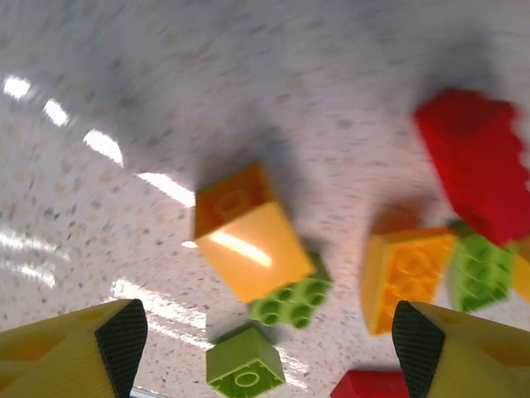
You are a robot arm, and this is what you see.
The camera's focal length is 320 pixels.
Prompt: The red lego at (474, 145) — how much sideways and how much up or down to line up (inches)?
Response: 2.7in to the right / 1.6in up.

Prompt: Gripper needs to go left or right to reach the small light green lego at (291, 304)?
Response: Right.

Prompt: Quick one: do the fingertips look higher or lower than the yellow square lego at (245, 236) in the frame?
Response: Lower.

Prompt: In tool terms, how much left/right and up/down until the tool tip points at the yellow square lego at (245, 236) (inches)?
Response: 0.3in to the left / 0.4in up.

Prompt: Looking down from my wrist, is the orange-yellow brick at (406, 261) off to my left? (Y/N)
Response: N.

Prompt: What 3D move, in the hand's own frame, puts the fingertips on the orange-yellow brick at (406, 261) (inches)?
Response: 2.5in to the right / 0.8in down / 2.1in forward.

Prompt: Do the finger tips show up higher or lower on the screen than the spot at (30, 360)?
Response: Higher.

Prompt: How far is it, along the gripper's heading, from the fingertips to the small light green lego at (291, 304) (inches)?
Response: 1.8in.

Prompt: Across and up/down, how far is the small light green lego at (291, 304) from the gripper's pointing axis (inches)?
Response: 0.4in to the right / 1.6in down.

